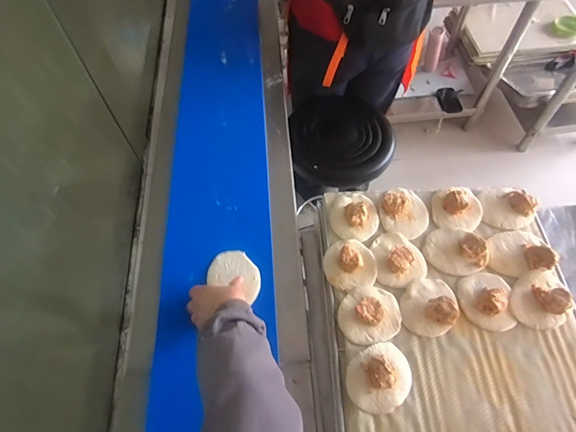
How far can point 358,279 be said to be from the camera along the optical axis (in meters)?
0.64

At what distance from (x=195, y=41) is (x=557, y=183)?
175.4 centimetres

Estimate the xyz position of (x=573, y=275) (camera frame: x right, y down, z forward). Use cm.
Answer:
(52.3, 10.9, 69.5)

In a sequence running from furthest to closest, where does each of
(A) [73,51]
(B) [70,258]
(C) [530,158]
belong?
(C) [530,158], (B) [70,258], (A) [73,51]

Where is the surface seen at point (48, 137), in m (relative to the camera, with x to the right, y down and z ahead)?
(-0.507, -0.166, 0.802)

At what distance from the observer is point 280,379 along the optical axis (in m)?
0.42

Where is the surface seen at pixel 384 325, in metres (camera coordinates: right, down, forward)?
(0.153, 0.175, 0.603)

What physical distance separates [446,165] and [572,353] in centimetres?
150.4

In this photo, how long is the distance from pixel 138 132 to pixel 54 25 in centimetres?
53.7

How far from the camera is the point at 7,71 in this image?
0.71 meters

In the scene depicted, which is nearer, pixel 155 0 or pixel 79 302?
pixel 79 302

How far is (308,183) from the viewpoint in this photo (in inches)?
41.29

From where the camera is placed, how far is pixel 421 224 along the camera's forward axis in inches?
27.74

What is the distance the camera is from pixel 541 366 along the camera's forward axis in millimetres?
569

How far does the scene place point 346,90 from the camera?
1124 millimetres

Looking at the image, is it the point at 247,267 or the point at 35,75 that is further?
the point at 35,75

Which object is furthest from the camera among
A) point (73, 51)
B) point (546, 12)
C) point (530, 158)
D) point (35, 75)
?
point (546, 12)

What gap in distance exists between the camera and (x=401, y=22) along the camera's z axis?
874 mm

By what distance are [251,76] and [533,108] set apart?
4.509ft

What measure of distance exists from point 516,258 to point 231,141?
59.9 centimetres

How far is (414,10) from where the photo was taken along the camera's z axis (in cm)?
86.1

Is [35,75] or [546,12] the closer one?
[35,75]

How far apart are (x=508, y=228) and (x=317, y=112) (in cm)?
58.7
